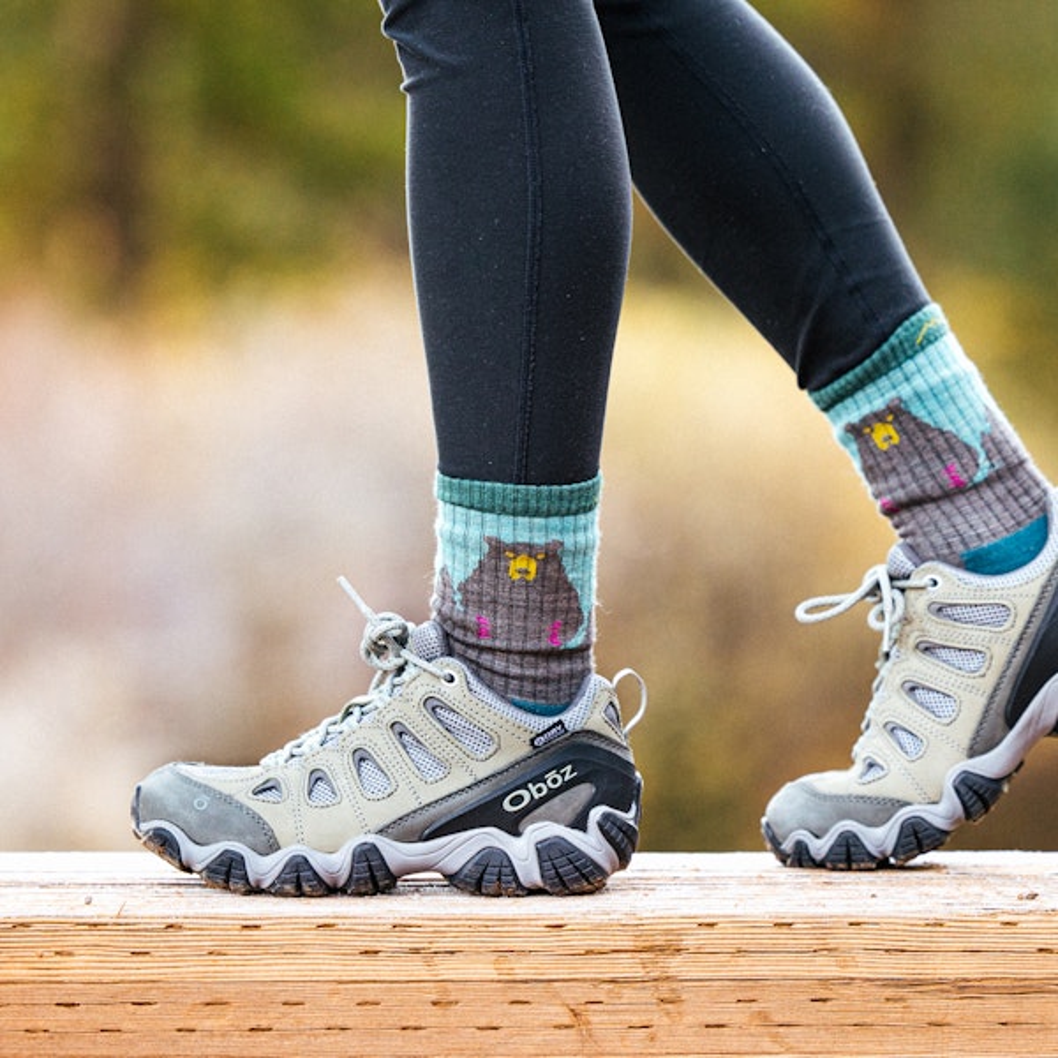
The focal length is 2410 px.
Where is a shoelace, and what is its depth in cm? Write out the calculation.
Location: (381, 686)
Edge pixels: (274, 766), (409, 623)
Apparent span = √((409 − 274)² + (766 − 623)²) = 197 px
Physical span ≈ 11.1 cm
Depth = focal length × physical span ÷ apparent span = 2410 × 11.1 ÷ 197 = 135.8 cm
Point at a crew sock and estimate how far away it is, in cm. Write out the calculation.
Location: (938, 450)
Edge pixels: (875, 355), (1016, 566)
Apparent span = √((1016 − 875)² + (566 − 355)²) = 254 px
Physical span ≈ 15.0 cm
Depth = focal length × physical span ÷ apparent span = 2410 × 15.0 ÷ 254 = 142.3 cm
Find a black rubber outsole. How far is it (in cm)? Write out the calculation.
Location: (378, 873)
Edge pixels: (149, 849), (628, 863)
Apparent span = √((628 − 149)² + (863 − 849)²) = 479 px
Physical span ≈ 26.2 cm
Depth = focal length × physical span ÷ apparent span = 2410 × 26.2 ÷ 479 = 131.8 cm
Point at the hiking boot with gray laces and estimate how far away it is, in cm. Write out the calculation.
Location: (411, 789)
Edge pixels: (133, 817), (633, 767)
Apparent span = √((633 − 133)² + (817 − 767)²) = 502 px
Physical span ≈ 27.7 cm
Depth = focal length × physical span ÷ apparent span = 2410 × 27.7 ÷ 502 = 133.0 cm
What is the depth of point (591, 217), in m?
1.271
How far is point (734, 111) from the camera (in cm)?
143.1
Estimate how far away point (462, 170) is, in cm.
127.9
